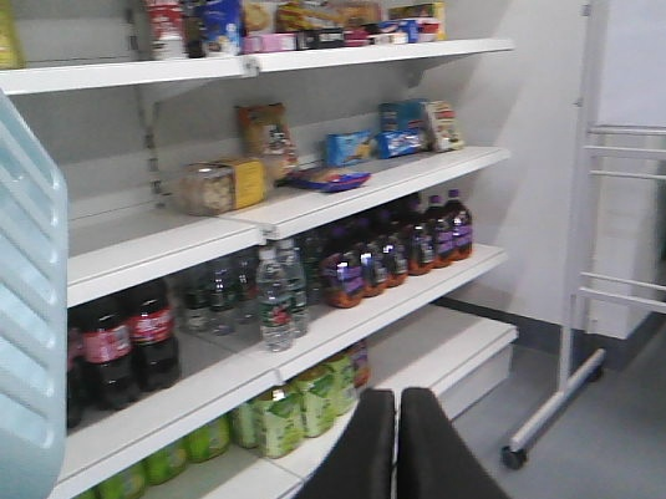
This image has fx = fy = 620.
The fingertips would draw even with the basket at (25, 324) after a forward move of 8.7 centimeters.
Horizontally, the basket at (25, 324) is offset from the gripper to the left.
